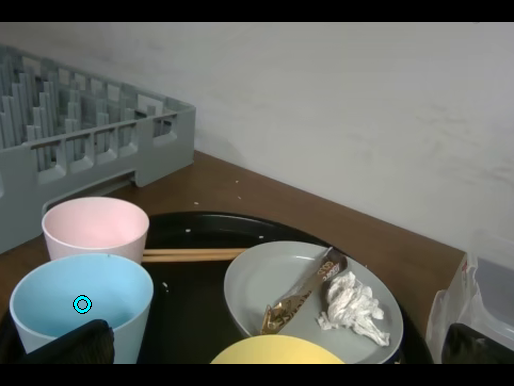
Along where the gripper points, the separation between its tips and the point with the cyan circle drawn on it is 0.12 metres.
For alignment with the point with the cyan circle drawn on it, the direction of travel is left.
